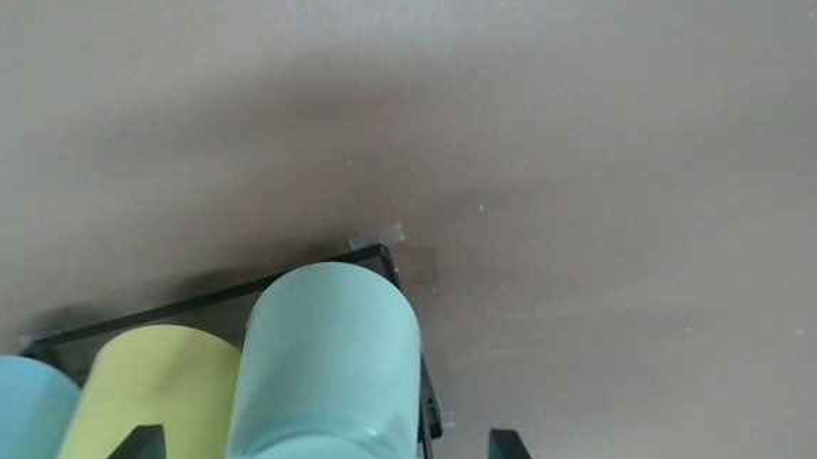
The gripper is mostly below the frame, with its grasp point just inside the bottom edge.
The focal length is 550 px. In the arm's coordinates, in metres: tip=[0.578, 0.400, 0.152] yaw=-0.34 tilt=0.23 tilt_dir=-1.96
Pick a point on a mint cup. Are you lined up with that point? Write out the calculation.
Mint cup: at (324, 425)
Going straight down, the gripper lands at: (331, 441)
Error right in the image ~ -0.002 m
Error up in the image ~ 0.008 m
Image right, in the arm's axes = (cos(yaw), sin(yaw)) = (cos(-0.34), sin(-0.34)) = (0.943, -0.333)
Image up, in the arm's axes = (-sin(yaw), cos(yaw)) = (0.333, 0.943)
Move = error right * image right + error up * image up = -0.002 * (0.943, -0.333) + 0.008 * (0.333, 0.943) = (0.001, 0.008) m
Target = tip + move = (0.578, 0.400) + (0.001, 0.008) = (0.579, 0.408) m
Distance to move = sqrt(0.001**2 + 0.008**2) = 0.008 m
Lined up (within 0.02 m)? 0.008 < 0.02, so yes
